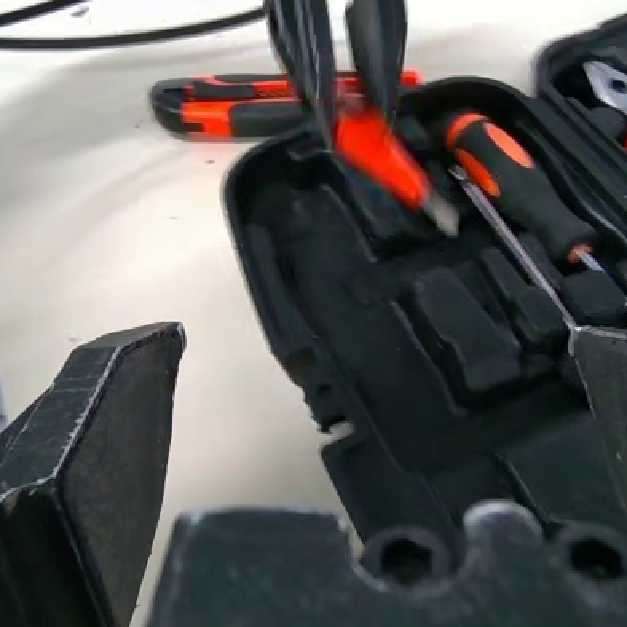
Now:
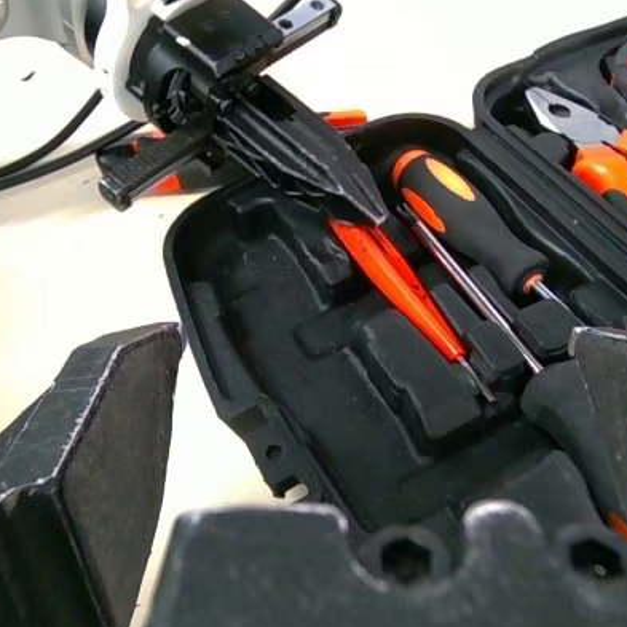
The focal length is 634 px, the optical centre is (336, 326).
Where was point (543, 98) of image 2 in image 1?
[604, 72]
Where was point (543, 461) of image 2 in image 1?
[578, 421]
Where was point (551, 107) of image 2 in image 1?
[611, 82]
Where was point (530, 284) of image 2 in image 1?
[577, 254]
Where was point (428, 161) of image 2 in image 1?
[486, 126]
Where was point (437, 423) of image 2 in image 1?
[479, 378]
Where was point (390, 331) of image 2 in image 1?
[438, 287]
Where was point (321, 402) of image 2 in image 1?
[366, 350]
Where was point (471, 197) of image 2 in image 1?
[527, 164]
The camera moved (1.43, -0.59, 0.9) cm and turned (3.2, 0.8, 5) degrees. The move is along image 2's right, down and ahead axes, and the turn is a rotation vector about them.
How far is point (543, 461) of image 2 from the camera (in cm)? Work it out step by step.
Same point in image 1: (578, 421)
Lens distortion: small
Corrected for the turn = (578, 421) rotated by (-3.2, -0.8, -5) degrees = (579, 436)
Disparity in x = 579 - 543 = 36 px
Pixels from centre = 579 - 336 = 243 px
Depth = (focal length · move right - pixels from centre · move ahead) / disparity = (634 · 1.43 - 243 · 0.9) / 36 = (906.62 - 218.7) / 36 = 687.92 / 36 = 19.1 cm
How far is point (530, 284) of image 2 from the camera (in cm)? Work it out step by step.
Same point in image 1: (577, 254)
Lens distortion: small
Corrected for the turn = (577, 254) rotated by (-3.2, -0.8, -5) degrees = (560, 270)
Disparity in x = 560 - 530 = 30 px
Pixels from centre = 560 - 336 = 224 px
Depth = (focal length · move right - pixels from centre · move ahead) / disparity = (634 · 1.43 - 224 · 0.9) / 30 = (906.62 - 201.6) / 30 = 705.02 / 30 = 23.5 cm
